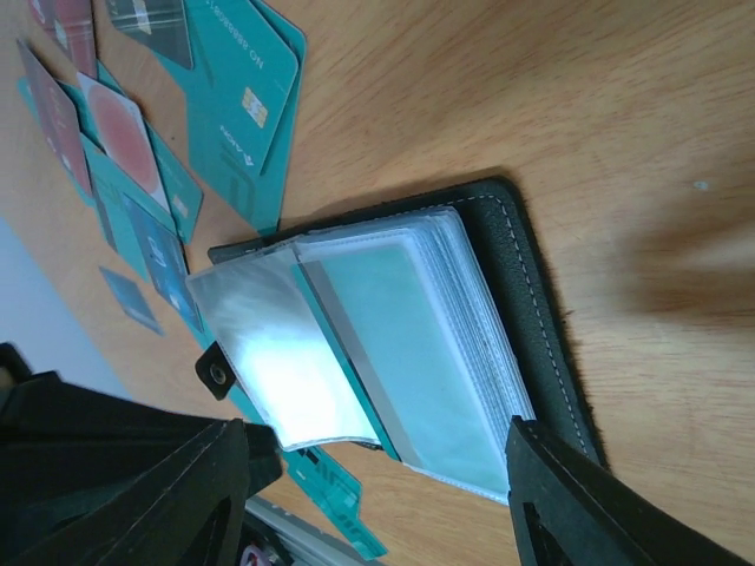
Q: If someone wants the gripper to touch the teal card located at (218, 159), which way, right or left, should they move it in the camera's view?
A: left
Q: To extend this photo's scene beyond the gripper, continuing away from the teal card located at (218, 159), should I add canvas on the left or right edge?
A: right
